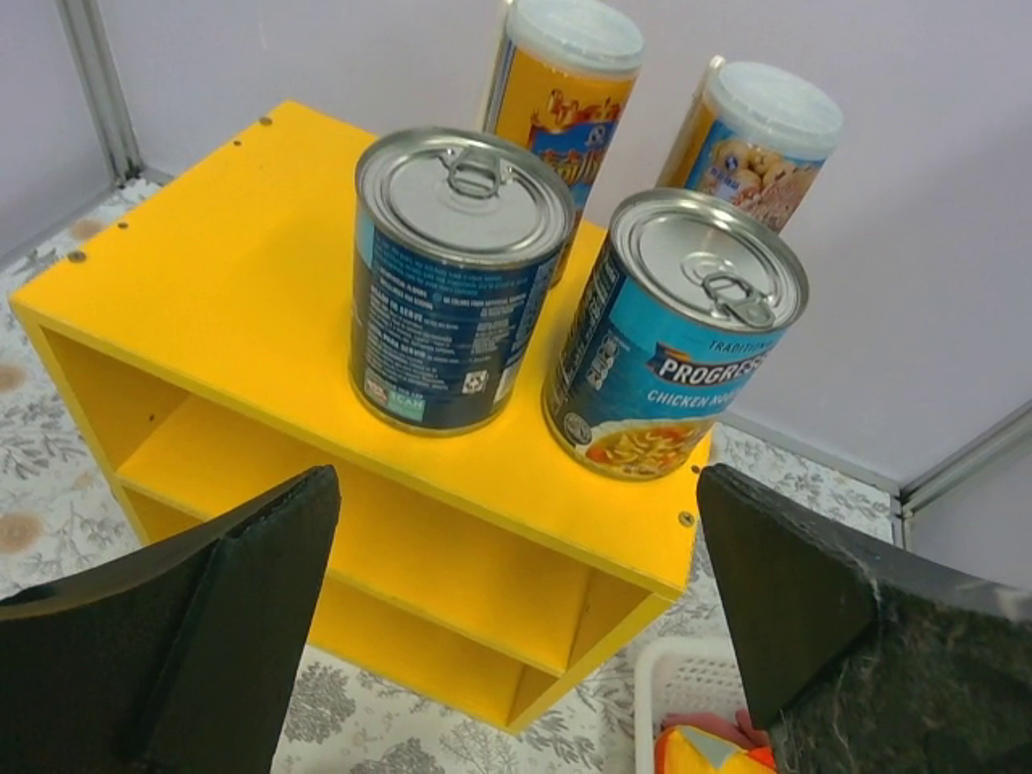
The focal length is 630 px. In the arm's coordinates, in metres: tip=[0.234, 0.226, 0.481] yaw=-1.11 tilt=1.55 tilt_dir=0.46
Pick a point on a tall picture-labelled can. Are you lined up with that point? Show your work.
Tall picture-labelled can: at (568, 65)
Where the gripper would land if lowered straight down: (450, 643)
Gap right in the picture ≈ 0.019 m
Gap up in the picture ≈ 0.205 m
Picture right, in the arm's axes = (cos(yaw), sin(yaw)) = (cos(-1.11), sin(-1.11)) = (0.445, -0.896)
Picture up, in the arm's axes = (-sin(yaw), cos(yaw)) = (0.896, 0.445)
Move = gap right × picture right + gap up × picture up = 0.019 × (0.445, -0.896) + 0.205 × (0.896, 0.445) = (0.192, 0.074) m
Target = tip + move = (0.234, 0.226) + (0.192, 0.074) = (0.426, 0.300) m
Length of the move = √(0.192² + 0.074²) = 0.206 m
Lined up (within 0.02 m)? 0.206 ≥ 0.02, so no
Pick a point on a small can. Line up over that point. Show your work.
Small can: at (697, 289)
Where the gripper would land if lowered straight down: (450, 643)
Gap right in the picture ≈ 0.077 m
Gap up in the picture ≈ 0.109 m
Picture right, in the arm's axes = (cos(yaw), sin(yaw)) = (cos(-1.11), sin(-1.11)) = (0.445, -0.896)
Picture up, in the arm's axes = (-sin(yaw), cos(yaw)) = (0.896, 0.445)
Move = gap right × picture right + gap up × picture up = 0.077 × (0.445, -0.896) + 0.109 × (0.896, 0.445) = (0.132, -0.020) m
Target = tip + move = (0.234, 0.226) + (0.132, -0.020) = (0.366, 0.206) m
Length of the move = √(0.132² + (-0.020)²) = 0.134 m
Lined up to begin with (within 0.02 m)? 0.134 ≥ 0.02, so no
